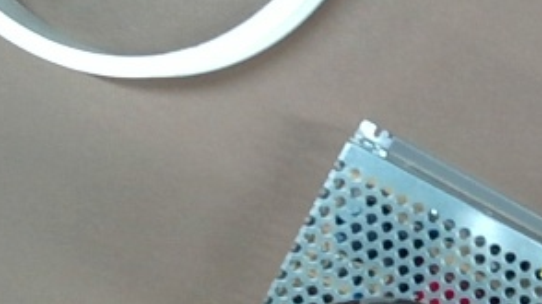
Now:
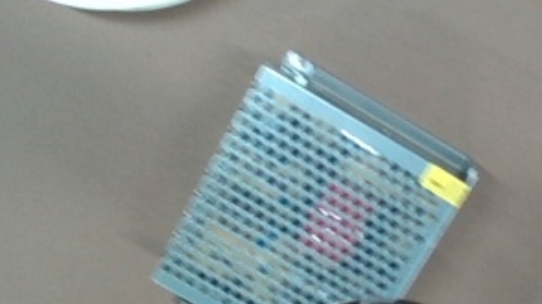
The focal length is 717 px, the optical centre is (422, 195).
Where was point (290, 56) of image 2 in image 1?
[363, 125]
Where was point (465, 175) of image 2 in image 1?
out of view
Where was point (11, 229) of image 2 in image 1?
out of view
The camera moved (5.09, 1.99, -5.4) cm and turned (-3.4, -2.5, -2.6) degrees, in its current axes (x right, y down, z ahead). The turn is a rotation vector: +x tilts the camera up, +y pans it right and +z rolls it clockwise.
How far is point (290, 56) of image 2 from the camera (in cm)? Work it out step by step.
Same point in image 1: (363, 125)
Lens distortion: small
Without the rotation = (363, 125) rotated by (3.4, 2.5, 2.6) degrees = (398, 80)
Disparity in x = 398 − 290 = 108 px
Pixels from centre = 398 − 422 = -24 px
Depth = (focal length × move right − pixels from centre × move ahead) / disparity = (717 × 5.09 − (-24) × (-5.4)) / 108 = (3649.53 − 129.6) / 108 = 3519.93 / 108 = 32.6 cm
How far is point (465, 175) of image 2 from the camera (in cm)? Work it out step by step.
Same point in image 1: out of view, so can't triangulate
Estimated depth ≈ 30.9 cm
